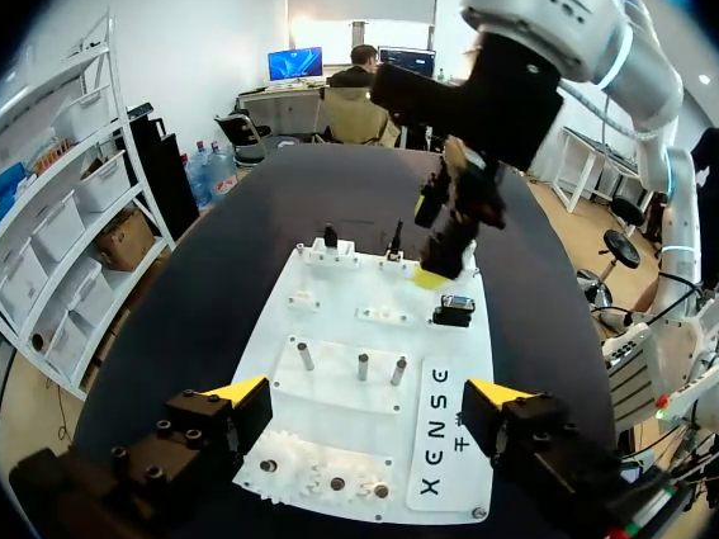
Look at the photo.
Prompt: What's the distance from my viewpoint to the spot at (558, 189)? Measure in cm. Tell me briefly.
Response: The spot at (558, 189) sits 215.8 centimetres from the camera.

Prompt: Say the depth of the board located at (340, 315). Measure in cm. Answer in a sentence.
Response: From the lens, the board located at (340, 315) is about 28.8 centimetres away.

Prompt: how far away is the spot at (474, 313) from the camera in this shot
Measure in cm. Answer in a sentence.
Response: The z-distance from the camera to the spot at (474, 313) is 29.1 centimetres.

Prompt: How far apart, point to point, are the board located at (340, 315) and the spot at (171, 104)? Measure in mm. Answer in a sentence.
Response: The spot at (171, 104) lies at a distance from the board located at (340, 315) of about 2217 millimetres.

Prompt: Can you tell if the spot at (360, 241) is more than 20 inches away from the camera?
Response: no

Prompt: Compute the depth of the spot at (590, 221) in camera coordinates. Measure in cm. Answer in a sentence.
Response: From the viewpoint of this photo, the spot at (590, 221) is 192.8 centimetres away.

